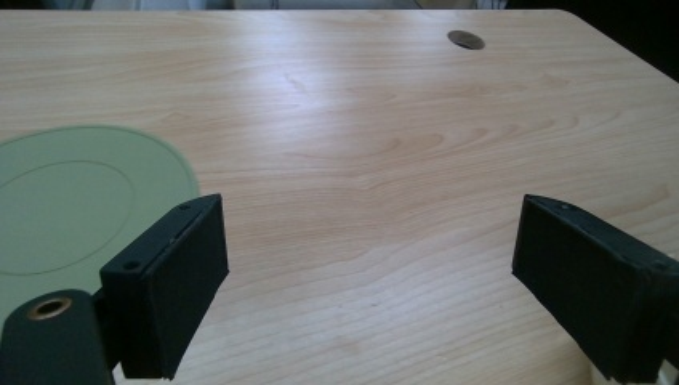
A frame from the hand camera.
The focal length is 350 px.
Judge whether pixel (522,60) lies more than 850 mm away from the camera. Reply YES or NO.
NO.
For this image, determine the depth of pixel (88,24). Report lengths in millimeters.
About 344 mm.
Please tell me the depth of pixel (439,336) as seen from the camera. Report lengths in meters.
About 0.197 m.
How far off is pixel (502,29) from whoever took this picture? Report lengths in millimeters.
About 479 mm.
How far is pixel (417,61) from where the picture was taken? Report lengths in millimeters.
About 389 mm.
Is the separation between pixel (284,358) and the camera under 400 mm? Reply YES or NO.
YES.
